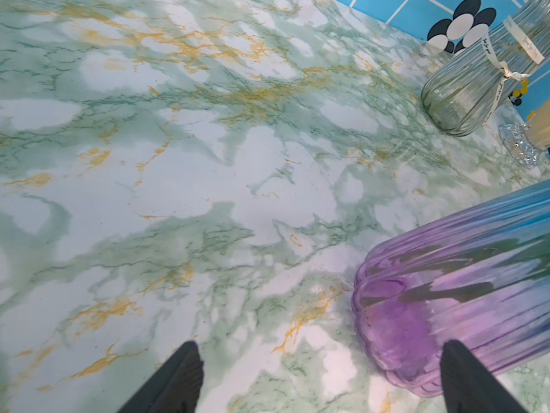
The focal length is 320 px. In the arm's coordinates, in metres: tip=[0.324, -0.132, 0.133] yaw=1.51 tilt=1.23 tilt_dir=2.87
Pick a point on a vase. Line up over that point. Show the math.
Vase: pixel (514, 284)
Spot straight below the gripper: (201, 407)
Offset right in the picture ≈ 0.112 m
Offset up in the picture ≈ 0.042 m
Picture right, in the arm's axes = (cos(yaw), sin(yaw)) = (cos(1.51), sin(1.51)) = (0.061, 0.998)
Picture up, in the arm's axes = (-sin(yaw), cos(yaw)) = (-0.998, 0.061)
Move = offset right * picture right + offset up * picture up = 0.112 * (0.061, 0.998) + 0.042 * (-0.998, 0.061) = (-0.035, 0.114) m
Goal = tip + move = (0.324, -0.132) + (-0.035, 0.114) = (0.289, -0.018) m
Length of the move = sqrt((-0.035)^2 + 0.114^2) = 0.119 m
Already lined up (within 0.02 m)? 0.119 >= 0.02, so no
